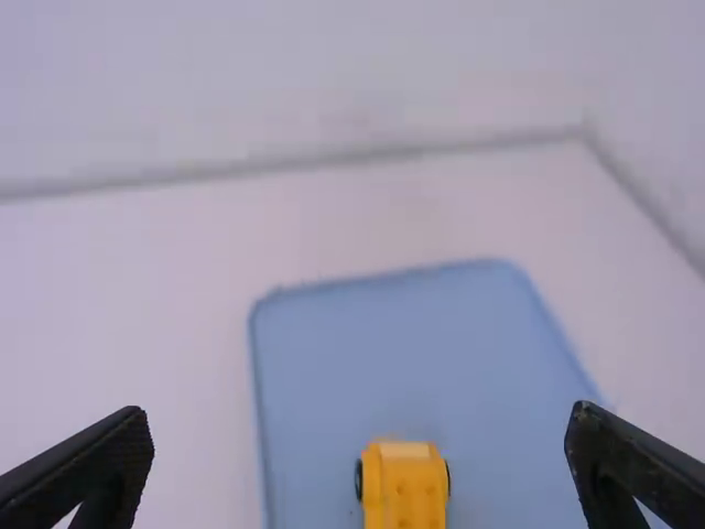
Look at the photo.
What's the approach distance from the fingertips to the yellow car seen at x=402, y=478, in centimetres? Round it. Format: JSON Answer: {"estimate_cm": 11}
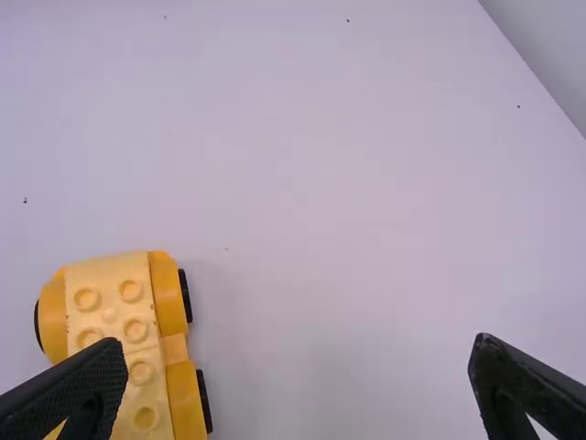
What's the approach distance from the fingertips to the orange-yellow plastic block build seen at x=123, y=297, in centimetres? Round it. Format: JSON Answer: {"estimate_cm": 4}
